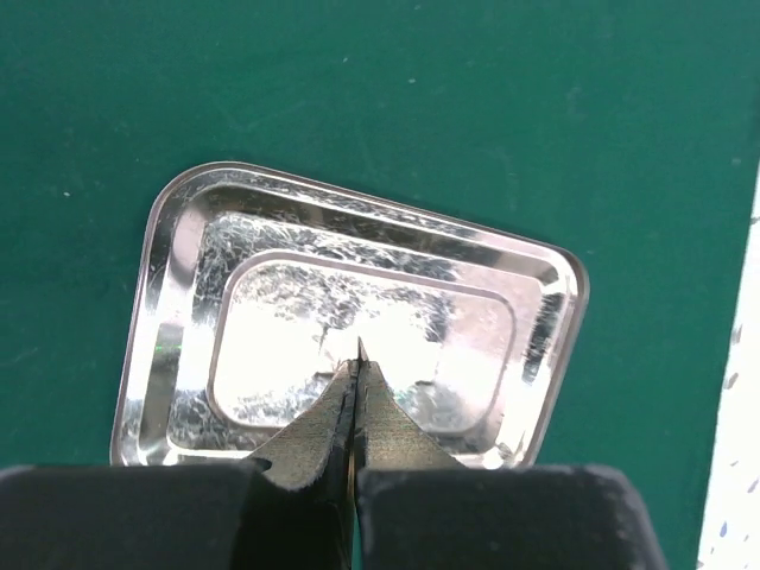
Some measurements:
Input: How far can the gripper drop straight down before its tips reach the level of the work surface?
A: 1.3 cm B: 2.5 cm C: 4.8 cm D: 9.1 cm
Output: D
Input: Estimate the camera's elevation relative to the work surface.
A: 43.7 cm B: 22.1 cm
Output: B
